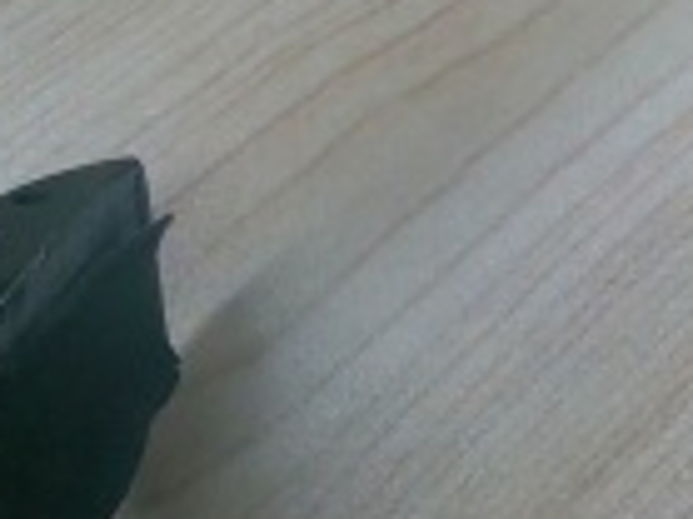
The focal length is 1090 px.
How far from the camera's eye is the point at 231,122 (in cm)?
12.2

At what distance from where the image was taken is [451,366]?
108 mm

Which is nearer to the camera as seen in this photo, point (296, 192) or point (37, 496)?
point (37, 496)

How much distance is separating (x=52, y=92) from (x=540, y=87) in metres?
0.054

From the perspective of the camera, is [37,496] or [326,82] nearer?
[37,496]

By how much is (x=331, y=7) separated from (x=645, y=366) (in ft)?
0.179

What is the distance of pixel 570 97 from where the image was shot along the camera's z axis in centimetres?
11.7

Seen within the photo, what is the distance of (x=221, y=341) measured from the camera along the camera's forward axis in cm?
11.3

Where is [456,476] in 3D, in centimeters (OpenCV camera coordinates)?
(1.1, 2.1, 10.4)

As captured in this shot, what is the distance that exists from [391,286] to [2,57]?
0.053 m

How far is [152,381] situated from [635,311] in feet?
0.156

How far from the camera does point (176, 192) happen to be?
120mm

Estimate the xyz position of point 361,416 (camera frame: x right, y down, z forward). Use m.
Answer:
(0.002, 0.015, 0.107)

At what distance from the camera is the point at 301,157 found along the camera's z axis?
0.119 meters

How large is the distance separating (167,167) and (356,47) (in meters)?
0.025

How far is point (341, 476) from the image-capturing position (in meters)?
0.106

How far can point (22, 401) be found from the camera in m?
0.075

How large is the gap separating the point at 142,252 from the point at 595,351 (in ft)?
0.147

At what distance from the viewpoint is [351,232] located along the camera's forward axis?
115mm

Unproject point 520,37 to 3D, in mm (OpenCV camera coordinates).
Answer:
(20, -25, 121)
